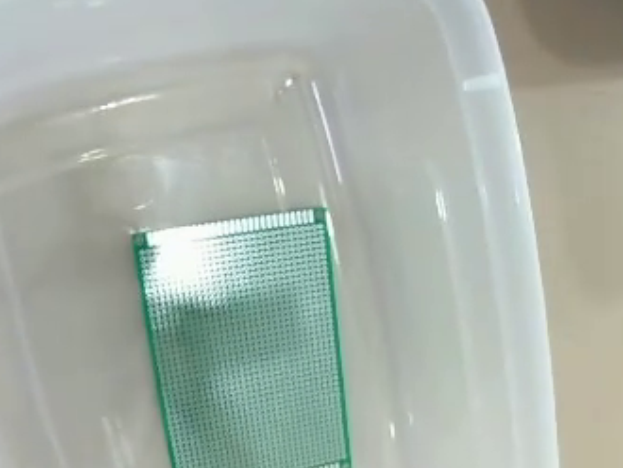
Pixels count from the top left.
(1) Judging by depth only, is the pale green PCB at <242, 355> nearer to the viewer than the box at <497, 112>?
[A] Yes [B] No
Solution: B
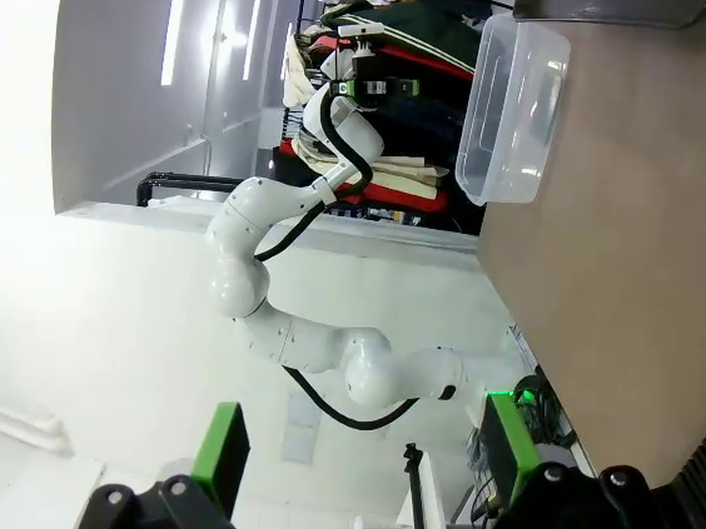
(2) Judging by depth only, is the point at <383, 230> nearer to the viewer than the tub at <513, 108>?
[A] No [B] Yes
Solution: A
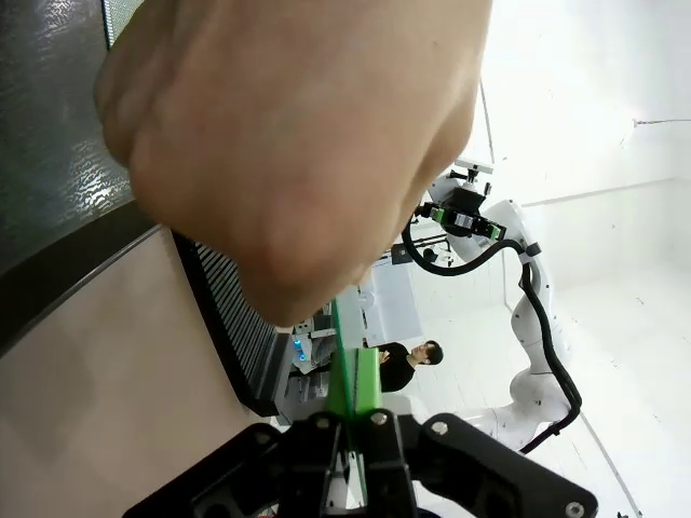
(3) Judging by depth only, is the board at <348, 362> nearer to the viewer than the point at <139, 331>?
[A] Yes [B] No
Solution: A
